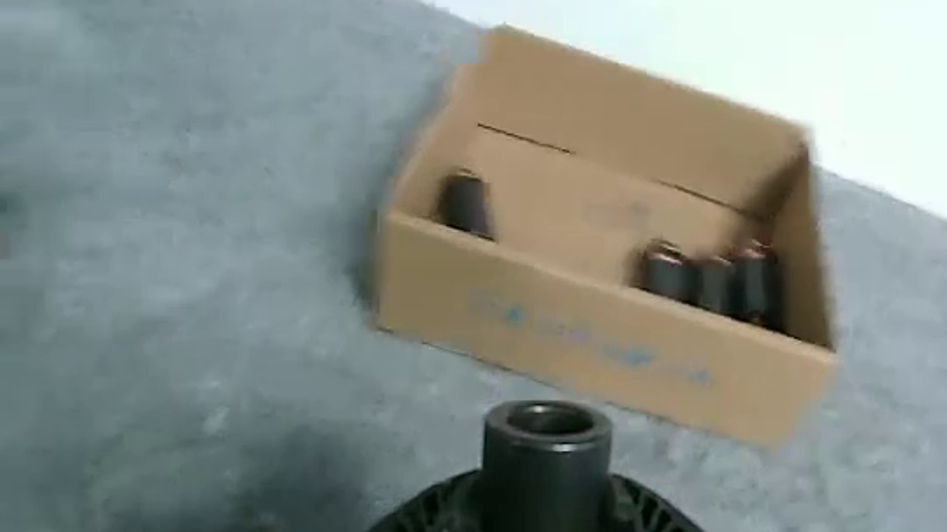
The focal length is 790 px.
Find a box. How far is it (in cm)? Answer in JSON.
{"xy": [603, 158], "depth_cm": 38.3}
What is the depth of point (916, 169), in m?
0.44
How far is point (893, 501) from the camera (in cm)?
28.8
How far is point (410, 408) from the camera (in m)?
0.26
